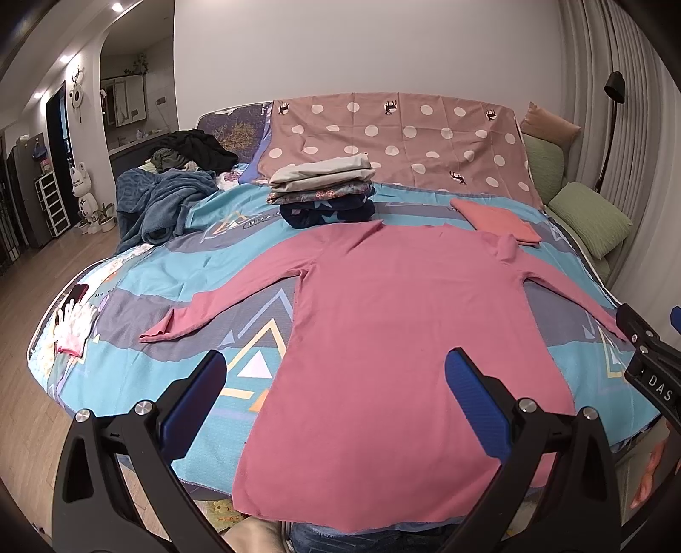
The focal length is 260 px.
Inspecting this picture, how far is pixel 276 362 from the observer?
0.976 feet

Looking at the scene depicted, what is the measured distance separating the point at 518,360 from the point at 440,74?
1536mm

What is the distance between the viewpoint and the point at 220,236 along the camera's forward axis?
75.9 centimetres

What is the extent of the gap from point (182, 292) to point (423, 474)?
594mm

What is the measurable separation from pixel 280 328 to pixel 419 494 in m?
0.266

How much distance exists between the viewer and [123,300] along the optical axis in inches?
19.87

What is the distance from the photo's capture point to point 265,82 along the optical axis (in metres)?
1.225

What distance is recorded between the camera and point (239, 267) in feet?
1.895

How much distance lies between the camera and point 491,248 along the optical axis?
495mm

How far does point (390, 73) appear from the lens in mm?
1120

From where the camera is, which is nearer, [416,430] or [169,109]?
[416,430]

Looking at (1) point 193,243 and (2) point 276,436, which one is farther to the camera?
(1) point 193,243

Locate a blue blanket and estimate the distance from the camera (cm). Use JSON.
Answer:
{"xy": [160, 204], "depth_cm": 76.4}

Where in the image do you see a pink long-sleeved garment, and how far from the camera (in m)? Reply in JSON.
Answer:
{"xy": [396, 323], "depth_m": 0.338}

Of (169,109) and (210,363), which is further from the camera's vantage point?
(169,109)

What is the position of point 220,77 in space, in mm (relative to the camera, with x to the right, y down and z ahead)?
(-771, -1321, 1221)

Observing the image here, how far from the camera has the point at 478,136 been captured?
3.544 feet

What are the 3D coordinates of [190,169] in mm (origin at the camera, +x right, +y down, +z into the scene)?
(-730, -539, 1078)

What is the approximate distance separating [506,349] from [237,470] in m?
0.353
